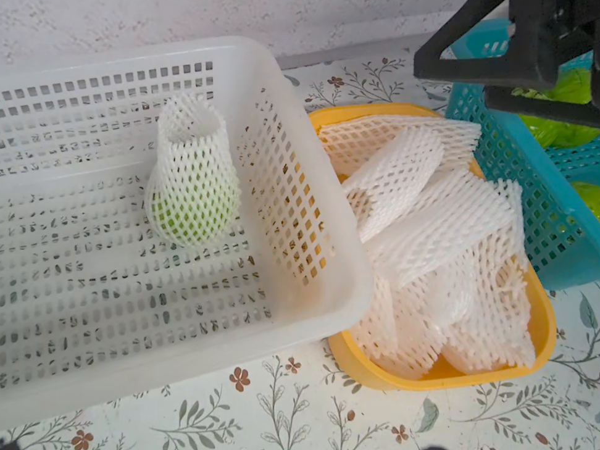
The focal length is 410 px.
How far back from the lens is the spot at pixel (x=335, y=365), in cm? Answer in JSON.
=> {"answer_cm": 34.8}
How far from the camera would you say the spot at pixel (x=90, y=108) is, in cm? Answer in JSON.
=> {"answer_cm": 34.6}
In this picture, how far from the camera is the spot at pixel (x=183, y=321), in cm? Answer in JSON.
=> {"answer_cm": 33.5}
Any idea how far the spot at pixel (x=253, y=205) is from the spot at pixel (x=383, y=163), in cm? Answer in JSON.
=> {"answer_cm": 12.3}
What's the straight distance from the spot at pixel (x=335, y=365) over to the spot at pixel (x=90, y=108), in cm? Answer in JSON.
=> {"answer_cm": 29.8}
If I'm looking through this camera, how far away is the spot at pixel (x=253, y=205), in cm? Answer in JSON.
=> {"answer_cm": 39.1}
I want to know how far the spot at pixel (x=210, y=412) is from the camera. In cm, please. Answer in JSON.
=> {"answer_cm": 30.9}
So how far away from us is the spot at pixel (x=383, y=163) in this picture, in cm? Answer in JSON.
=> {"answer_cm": 33.9}
